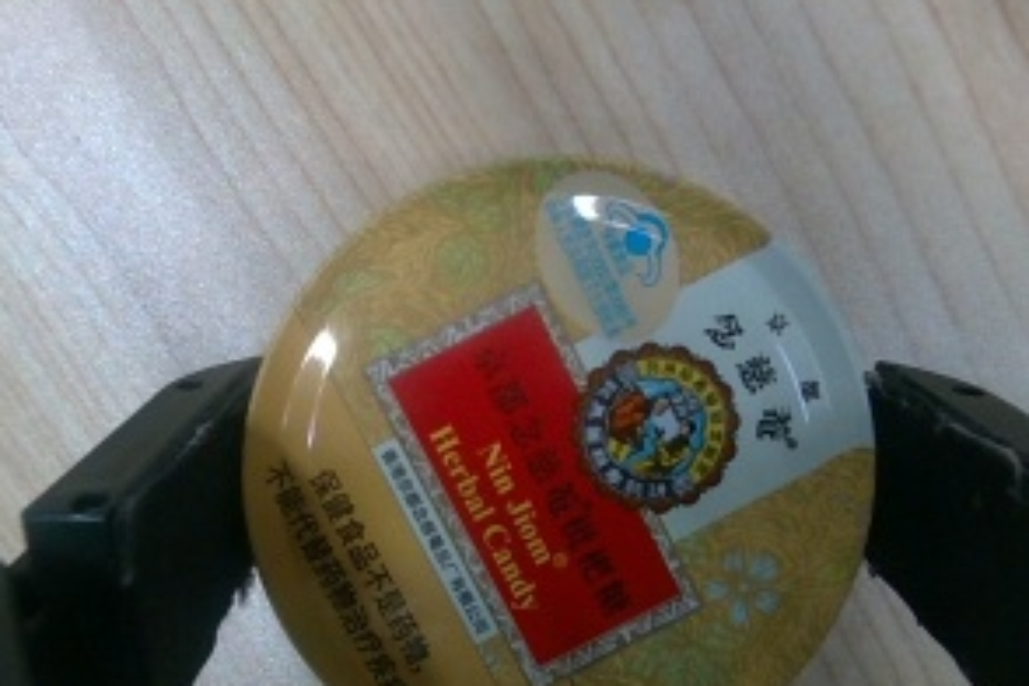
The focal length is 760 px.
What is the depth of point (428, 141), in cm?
10.4
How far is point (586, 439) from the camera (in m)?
0.072
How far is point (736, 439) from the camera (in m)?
0.073
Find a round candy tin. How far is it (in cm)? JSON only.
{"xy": [561, 439], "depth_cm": 7.2}
